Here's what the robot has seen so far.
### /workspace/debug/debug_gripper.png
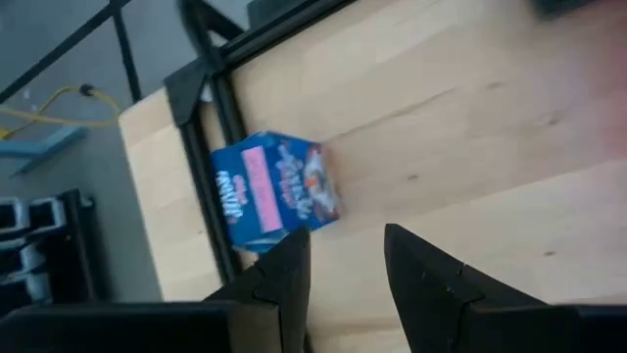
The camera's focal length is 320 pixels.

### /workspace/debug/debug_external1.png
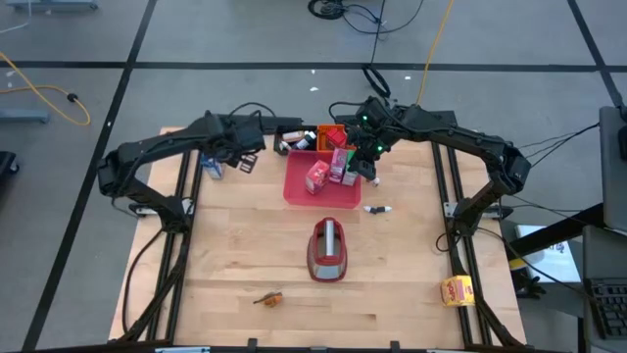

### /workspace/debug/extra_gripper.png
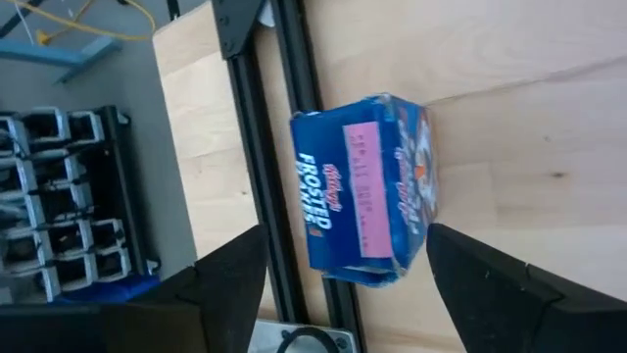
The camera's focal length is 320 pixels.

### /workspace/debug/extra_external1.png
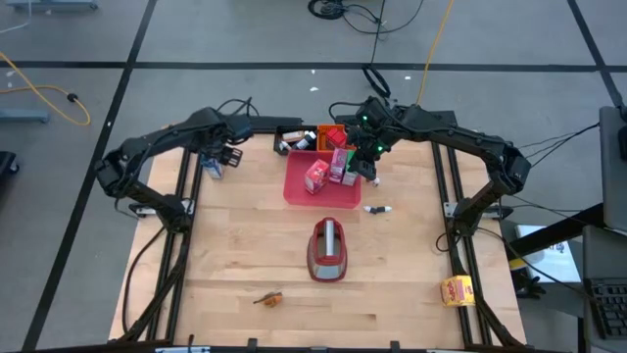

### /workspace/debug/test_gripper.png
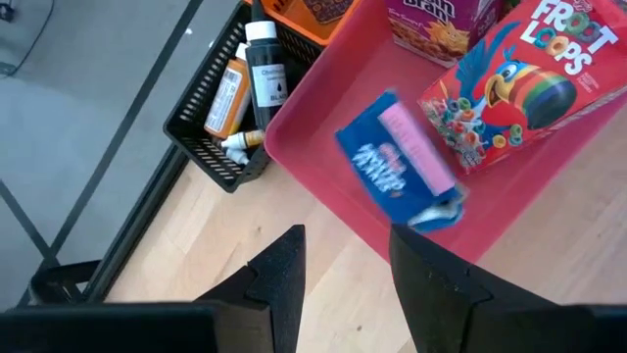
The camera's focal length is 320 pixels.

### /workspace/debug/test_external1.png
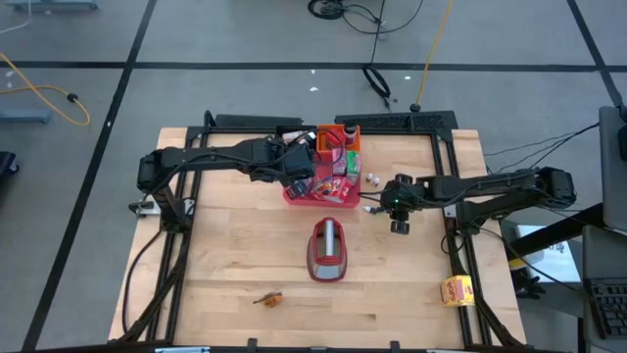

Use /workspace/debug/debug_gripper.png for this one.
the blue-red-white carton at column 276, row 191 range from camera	20.5 cm.
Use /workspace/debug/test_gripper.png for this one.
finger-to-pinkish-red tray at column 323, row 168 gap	20.8 cm.
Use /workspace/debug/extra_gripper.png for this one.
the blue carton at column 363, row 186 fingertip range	2.5 cm.
